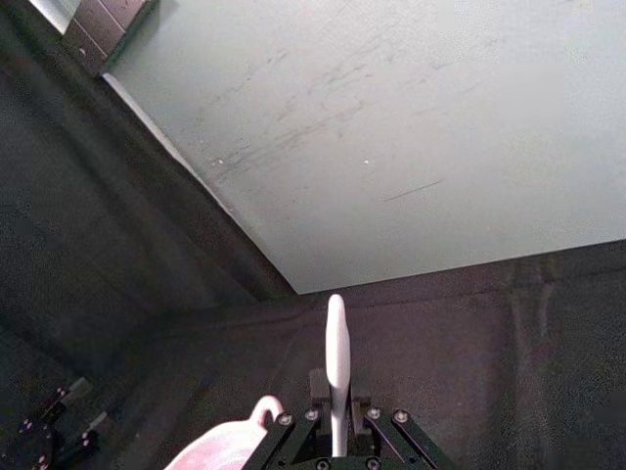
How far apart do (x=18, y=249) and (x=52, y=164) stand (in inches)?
7.48

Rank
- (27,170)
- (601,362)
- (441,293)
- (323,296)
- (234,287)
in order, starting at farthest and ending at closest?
1. (234,287)
2. (27,170)
3. (323,296)
4. (441,293)
5. (601,362)

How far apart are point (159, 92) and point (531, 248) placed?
0.82m

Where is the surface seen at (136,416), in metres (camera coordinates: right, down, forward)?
(-0.270, 0.277, 0.586)

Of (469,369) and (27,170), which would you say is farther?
(27,170)

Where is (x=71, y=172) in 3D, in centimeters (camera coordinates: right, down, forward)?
(-52.6, -13.8, 83.6)

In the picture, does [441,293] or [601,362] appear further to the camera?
[441,293]

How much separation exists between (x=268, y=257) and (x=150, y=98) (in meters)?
0.48

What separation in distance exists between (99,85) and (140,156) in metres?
0.17

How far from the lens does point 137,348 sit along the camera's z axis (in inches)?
32.29

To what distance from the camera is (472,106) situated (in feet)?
1.94

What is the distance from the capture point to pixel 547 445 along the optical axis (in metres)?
0.24

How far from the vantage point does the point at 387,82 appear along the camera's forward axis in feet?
2.04

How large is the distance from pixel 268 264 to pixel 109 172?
0.44 meters

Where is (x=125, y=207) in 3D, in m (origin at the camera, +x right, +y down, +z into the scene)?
(-0.434, -0.067, 0.893)

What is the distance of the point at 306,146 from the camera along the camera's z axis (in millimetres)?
767

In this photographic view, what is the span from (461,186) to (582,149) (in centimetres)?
18.6

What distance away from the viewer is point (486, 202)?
69.0cm

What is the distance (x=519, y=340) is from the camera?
0.30 m

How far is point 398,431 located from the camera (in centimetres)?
12.7

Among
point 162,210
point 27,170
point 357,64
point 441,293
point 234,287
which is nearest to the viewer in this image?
point 441,293

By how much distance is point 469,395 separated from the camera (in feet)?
0.97

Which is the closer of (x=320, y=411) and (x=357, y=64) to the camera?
(x=320, y=411)
